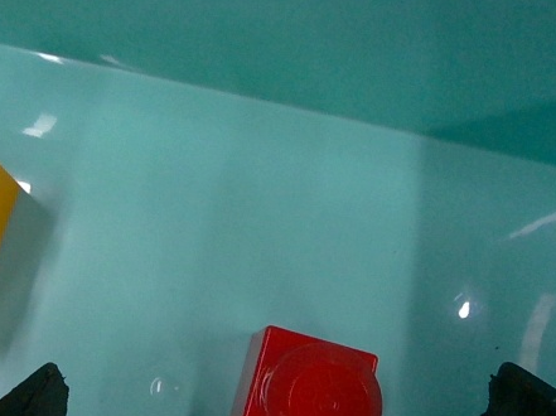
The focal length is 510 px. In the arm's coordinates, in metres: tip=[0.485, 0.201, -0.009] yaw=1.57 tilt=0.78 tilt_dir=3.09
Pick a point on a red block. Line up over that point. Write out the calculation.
Red block: pixel (312, 398)
Where the gripper would land: (258, 370)
Gap right in the picture ≈ 0.010 m
Gap up in the picture ≈ -0.007 m
Picture right, in the arm's axes = (cos(yaw), sin(yaw)) = (cos(1.57), sin(1.57)) = (0.001, 1.000)
Picture up, in the arm's axes = (-sin(yaw), cos(yaw)) = (-1.000, 0.001)
Move = gap right × picture right + gap up × picture up = 0.010 × (0.001, 1.000) + (-0.007) × (-1.000, 0.001) = (0.007, 0.010) m
Target = tip + move = (0.485, 0.201) + (0.007, 0.010) = (0.492, 0.211) m
Length of the move = √(0.007² + 0.010²) = 0.012 m
Already lined up (within 0.02 m)? 0.012 < 0.02, so yes
